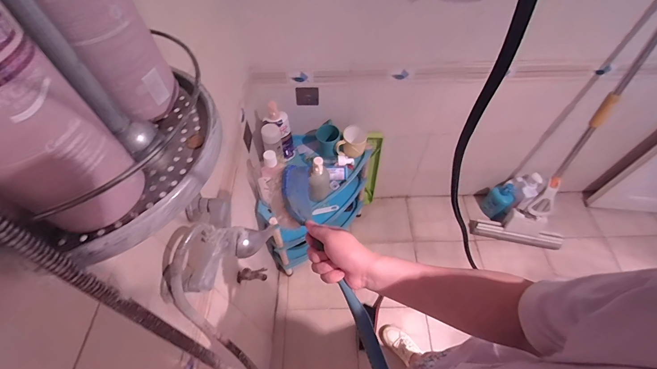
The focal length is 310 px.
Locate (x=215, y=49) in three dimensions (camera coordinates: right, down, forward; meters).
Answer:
(-0.316, -0.377, 0.877)

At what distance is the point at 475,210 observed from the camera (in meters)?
1.539

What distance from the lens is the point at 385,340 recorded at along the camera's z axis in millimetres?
1218

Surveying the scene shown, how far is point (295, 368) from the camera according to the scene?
1.198 m

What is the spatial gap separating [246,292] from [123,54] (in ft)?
3.632

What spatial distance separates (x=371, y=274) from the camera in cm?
40.9

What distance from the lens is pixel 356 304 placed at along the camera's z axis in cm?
41.4

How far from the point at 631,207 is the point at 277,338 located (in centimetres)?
170.4

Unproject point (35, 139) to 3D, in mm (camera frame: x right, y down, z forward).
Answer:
(-179, -28, 192)

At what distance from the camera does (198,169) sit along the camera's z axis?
0.307m

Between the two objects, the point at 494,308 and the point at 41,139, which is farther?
the point at 494,308

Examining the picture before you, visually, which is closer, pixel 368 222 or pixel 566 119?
pixel 566 119

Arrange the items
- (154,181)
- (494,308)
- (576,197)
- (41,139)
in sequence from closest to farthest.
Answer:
(41,139) < (154,181) < (494,308) < (576,197)

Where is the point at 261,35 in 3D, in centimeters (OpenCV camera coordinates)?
(-19.5, -43.1, 90.7)

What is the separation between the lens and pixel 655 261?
4.301 ft

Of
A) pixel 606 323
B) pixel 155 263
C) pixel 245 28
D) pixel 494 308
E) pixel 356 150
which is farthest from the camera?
pixel 356 150

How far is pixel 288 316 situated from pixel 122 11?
1.223 metres

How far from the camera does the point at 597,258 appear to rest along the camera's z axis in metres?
1.357

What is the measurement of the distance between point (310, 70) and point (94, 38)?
2.588 ft

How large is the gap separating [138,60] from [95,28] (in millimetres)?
44

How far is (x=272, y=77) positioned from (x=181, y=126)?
71.0cm

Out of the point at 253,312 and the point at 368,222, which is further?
the point at 368,222

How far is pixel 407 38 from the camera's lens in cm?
88.5
